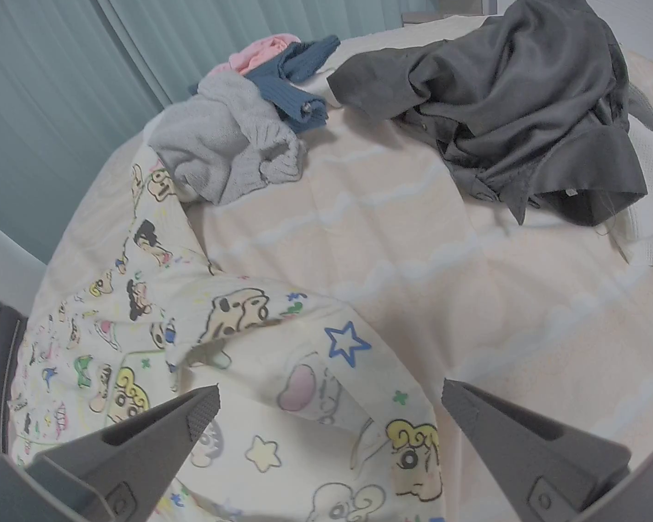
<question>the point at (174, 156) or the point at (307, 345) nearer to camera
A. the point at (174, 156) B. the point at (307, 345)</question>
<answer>B.</answer>
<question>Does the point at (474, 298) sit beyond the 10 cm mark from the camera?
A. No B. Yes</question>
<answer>B.</answer>
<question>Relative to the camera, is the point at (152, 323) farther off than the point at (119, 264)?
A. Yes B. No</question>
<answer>B.</answer>
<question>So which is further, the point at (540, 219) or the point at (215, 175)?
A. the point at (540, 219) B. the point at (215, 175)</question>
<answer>B.</answer>
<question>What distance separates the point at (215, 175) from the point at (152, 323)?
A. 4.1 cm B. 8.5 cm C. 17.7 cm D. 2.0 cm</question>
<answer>C.</answer>
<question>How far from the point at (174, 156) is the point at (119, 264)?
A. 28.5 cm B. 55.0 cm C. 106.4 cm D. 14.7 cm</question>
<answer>D.</answer>
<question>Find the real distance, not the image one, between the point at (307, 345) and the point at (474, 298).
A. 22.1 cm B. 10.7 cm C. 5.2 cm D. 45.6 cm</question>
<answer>B.</answer>
